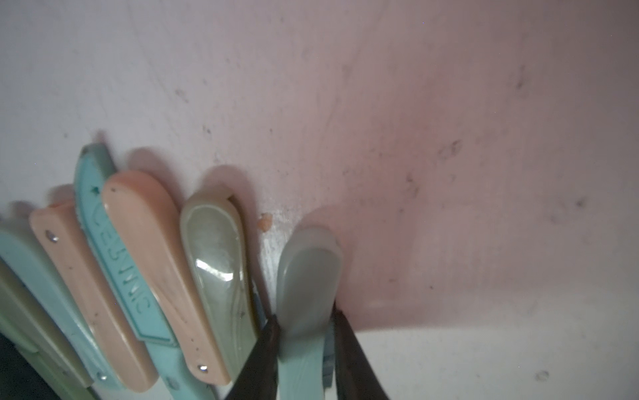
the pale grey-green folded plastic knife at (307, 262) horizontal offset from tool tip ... left by 0.2 cm
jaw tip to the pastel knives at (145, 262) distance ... 7.1 cm
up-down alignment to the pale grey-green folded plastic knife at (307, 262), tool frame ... up by 3.6 cm
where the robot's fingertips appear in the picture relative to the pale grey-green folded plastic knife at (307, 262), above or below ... below
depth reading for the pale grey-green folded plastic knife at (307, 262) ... 7.6 cm
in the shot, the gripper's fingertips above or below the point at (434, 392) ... above
